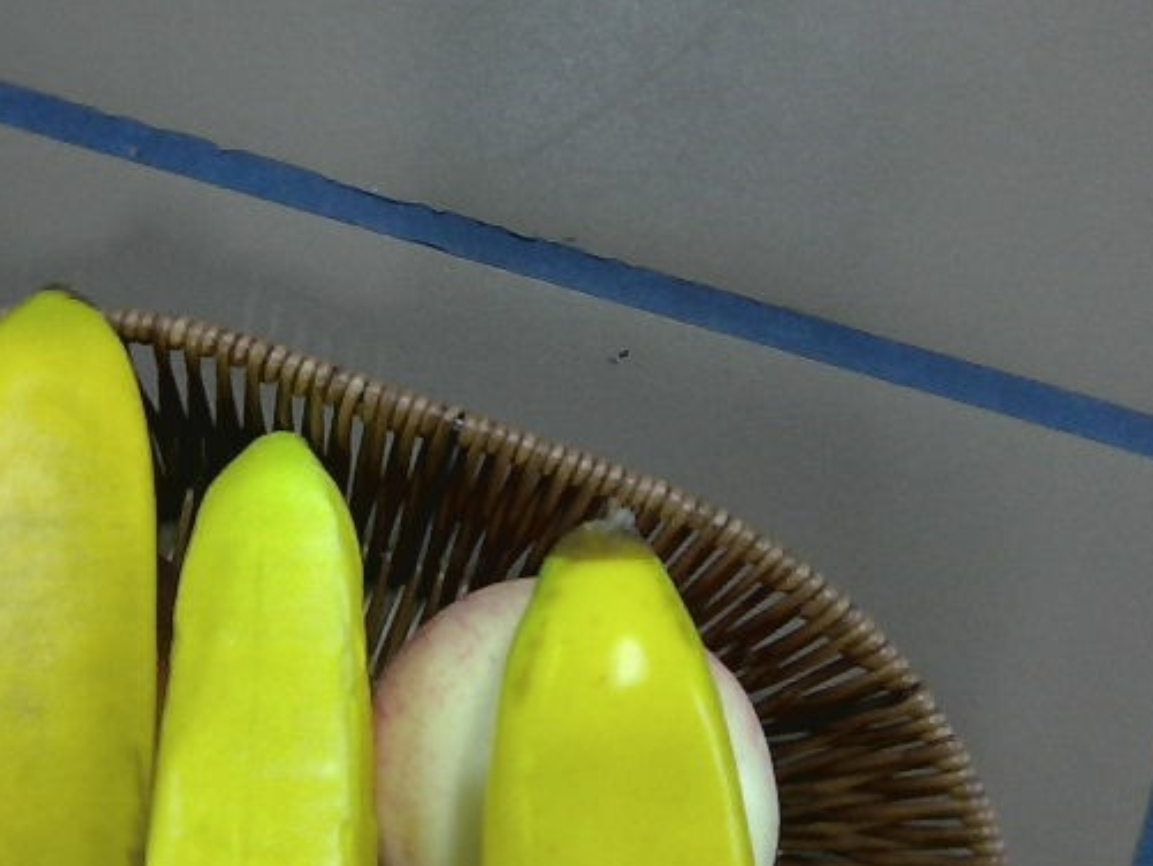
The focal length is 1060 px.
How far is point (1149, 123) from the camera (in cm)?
26.2
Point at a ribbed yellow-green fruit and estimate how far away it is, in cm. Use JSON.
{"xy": [21, 751], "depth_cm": 16.2}
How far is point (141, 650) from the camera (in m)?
0.173
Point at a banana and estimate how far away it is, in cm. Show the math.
Location: (263, 841)
Opposite edges: (162, 730), (369, 730)
Size in pixels = 369 - 162 = 207 px
Actual size: about 3.3 cm
Distance from the camera = focal length * actual size / size in pixels = 1060 * 3.3 / 207 = 16.9 cm
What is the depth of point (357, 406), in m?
0.215
